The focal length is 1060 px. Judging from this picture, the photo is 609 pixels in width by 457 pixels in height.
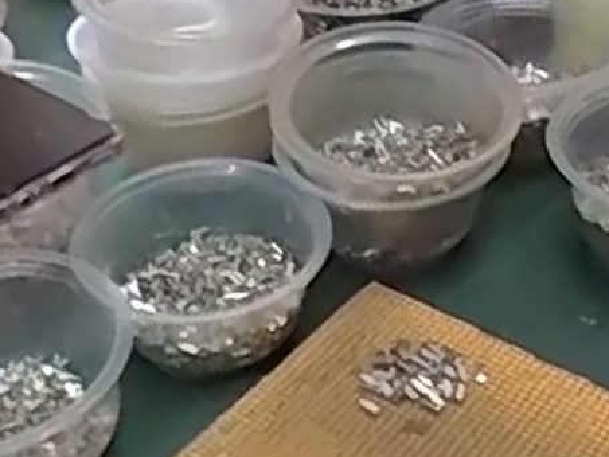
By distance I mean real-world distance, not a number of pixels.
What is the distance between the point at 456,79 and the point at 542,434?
19.6 centimetres

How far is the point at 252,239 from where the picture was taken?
52.0cm

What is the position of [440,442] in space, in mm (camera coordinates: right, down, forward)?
(55, 87, 427)

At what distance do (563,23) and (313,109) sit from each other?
17.6 centimetres

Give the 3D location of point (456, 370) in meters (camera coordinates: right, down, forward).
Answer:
(0.066, 0.061, 0.457)

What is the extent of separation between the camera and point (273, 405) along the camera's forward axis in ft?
1.480

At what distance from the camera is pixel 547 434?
42.7 centimetres

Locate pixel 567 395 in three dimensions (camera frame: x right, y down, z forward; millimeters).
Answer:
(111, 70, 443)

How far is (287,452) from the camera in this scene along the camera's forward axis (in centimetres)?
43.0

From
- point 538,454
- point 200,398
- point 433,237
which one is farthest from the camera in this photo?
point 433,237

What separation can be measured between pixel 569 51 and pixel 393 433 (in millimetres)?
307

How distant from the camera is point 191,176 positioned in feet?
1.663

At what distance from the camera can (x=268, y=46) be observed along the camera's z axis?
0.600 m

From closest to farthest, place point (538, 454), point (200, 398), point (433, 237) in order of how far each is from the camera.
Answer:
point (538, 454) < point (200, 398) < point (433, 237)

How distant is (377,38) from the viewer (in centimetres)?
53.8

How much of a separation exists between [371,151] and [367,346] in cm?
11.9

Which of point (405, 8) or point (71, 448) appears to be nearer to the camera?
point (71, 448)

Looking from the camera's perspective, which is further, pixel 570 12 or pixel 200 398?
pixel 570 12

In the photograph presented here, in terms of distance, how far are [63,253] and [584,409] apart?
0.230 m

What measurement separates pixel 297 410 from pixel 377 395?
0.034m

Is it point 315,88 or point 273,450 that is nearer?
point 273,450

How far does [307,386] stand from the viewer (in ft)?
1.509

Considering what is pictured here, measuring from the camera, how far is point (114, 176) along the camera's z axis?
576mm
